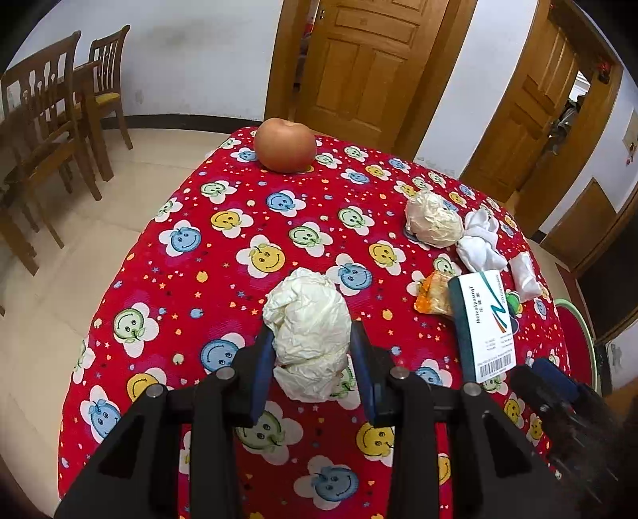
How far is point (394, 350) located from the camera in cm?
16.9

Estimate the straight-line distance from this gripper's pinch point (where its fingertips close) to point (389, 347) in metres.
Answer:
0.073

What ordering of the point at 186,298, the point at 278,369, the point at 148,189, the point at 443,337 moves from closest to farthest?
the point at 278,369 < the point at 186,298 < the point at 443,337 < the point at 148,189

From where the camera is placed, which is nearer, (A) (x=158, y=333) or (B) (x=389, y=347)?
(A) (x=158, y=333)

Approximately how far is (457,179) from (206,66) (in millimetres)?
1803

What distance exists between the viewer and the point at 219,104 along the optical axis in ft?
4.144

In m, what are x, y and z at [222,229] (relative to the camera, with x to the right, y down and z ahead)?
(-0.082, -0.031, 0.202)

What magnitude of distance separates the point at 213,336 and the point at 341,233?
0.145m

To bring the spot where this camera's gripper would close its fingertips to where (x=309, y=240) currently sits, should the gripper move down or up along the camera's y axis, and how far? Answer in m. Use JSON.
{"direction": "up", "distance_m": 0.055}

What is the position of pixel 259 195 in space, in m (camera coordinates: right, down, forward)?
(-0.058, -0.071, 0.241)

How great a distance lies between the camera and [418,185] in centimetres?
32.7

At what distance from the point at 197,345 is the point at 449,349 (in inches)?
7.62

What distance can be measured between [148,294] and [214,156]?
0.209 m

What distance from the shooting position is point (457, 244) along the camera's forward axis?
0.762 feet

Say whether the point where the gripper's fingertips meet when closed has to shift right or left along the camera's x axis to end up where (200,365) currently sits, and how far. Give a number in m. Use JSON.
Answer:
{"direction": "left", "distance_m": 0.073}

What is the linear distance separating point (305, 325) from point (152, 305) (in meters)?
0.122

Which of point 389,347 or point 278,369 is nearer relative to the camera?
point 278,369

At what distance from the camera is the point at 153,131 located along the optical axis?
137.3 cm

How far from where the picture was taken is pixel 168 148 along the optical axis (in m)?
1.254

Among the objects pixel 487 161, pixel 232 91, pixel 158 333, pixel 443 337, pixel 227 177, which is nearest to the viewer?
pixel 158 333

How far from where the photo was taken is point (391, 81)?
1189mm

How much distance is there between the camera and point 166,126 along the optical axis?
1392mm

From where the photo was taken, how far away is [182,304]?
15.5 centimetres

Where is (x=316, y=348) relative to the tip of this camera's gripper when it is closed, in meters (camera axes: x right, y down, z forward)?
(0.001, 0.001, -0.031)

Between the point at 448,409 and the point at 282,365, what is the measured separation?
0.235 ft

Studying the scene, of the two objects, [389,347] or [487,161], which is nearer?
[389,347]

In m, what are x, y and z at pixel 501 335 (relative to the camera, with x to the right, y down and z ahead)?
(0.151, 0.057, 0.151)
